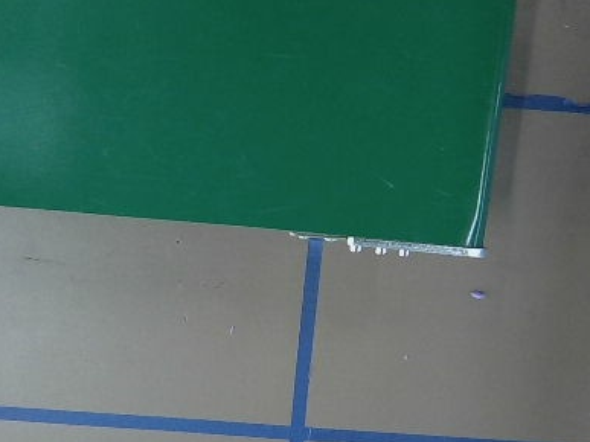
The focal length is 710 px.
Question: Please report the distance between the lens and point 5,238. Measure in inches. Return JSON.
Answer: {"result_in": 18.1}

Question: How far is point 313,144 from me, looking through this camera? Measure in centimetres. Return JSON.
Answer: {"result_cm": 39.8}

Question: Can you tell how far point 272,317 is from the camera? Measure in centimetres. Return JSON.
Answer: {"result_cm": 48.2}

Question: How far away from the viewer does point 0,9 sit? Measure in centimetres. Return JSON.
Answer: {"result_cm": 37.6}

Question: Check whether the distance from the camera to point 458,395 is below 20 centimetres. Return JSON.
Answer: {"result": false}

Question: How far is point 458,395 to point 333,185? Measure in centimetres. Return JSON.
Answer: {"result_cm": 19.7}

